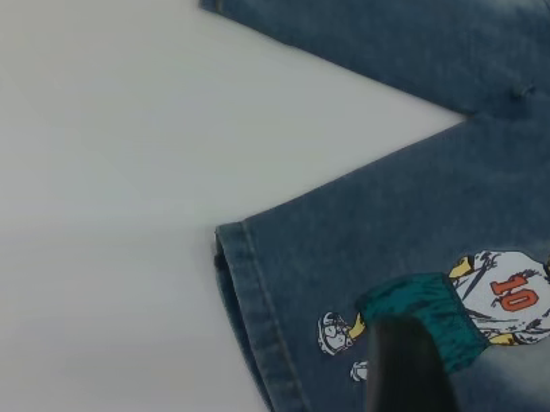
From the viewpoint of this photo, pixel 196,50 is 22.9 inches away.
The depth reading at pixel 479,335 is 18.6 inches.
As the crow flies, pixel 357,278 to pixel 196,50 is 8.2 inches.
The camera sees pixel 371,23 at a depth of 24.0 inches.
